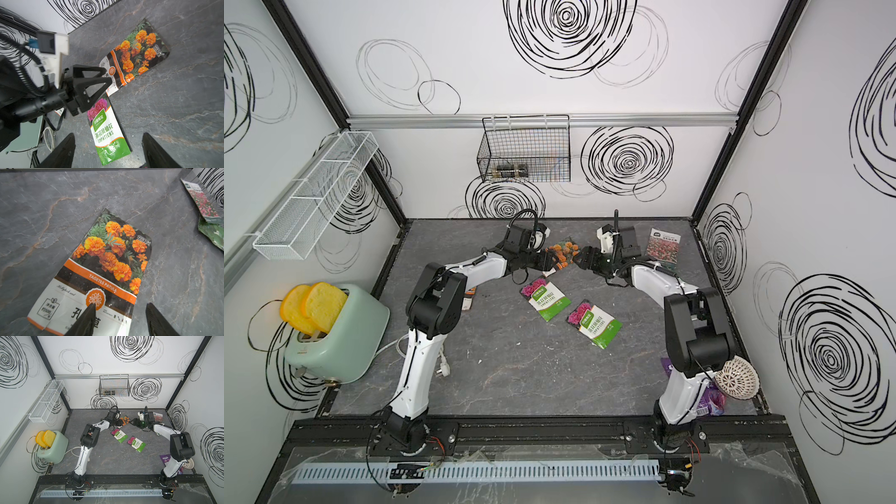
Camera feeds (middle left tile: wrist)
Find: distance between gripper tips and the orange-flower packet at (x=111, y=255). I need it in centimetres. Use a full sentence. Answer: The orange-flower packet at (x=111, y=255) sits 7.3 centimetres from the gripper's fingertips.
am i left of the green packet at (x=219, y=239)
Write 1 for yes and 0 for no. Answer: 1
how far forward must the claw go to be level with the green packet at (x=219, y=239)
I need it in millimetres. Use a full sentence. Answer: Along the tool axis, the green packet at (x=219, y=239) sits beyond the tool tip by 204 millimetres.
